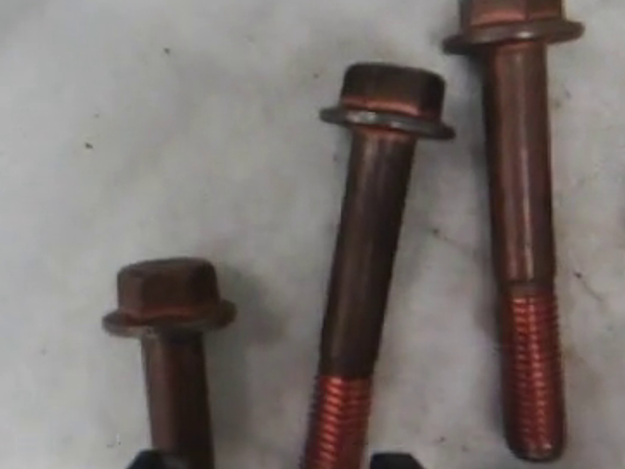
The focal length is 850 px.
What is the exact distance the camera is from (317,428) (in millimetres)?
136

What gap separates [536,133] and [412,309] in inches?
1.35

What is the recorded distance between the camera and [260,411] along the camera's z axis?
0.466ft

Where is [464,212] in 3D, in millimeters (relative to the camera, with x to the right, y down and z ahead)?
(25, -3, 143)

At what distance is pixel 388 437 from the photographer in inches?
5.65

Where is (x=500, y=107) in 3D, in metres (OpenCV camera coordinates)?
(0.029, -0.019, 0.134)

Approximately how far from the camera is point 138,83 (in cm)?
13.8

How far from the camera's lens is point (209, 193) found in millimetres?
140

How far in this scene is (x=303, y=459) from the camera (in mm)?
139

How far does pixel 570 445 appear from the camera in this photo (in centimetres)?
14.6

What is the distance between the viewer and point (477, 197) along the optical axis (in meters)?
0.143

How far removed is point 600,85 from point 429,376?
0.055m

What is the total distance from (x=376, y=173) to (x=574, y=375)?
1.95 inches

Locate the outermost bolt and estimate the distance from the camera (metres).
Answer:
(174, 393), 0.131 metres

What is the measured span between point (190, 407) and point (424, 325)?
1.63 inches
